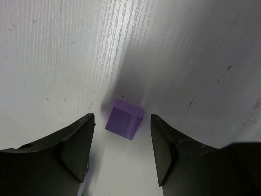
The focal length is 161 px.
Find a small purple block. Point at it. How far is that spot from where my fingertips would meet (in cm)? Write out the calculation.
Where the fingertips would meet: at (121, 117), depth ≈ 14.9 cm
Small purple block: at (124, 119), depth ≈ 14.8 cm
Forward = object depth − fingertip depth = 14.8 − 14.9 = -0.1 cm
Right of the fingertips ≈ 0.3 cm
Down from the fingertips ≈ 0.2 cm
Total distance = √(forward² + right² + down²) = √((-0.1)² + 0.3² + 0.2²) = 0.4 cm
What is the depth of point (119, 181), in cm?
21.1
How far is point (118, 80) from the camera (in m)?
0.149
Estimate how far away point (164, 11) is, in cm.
11.7
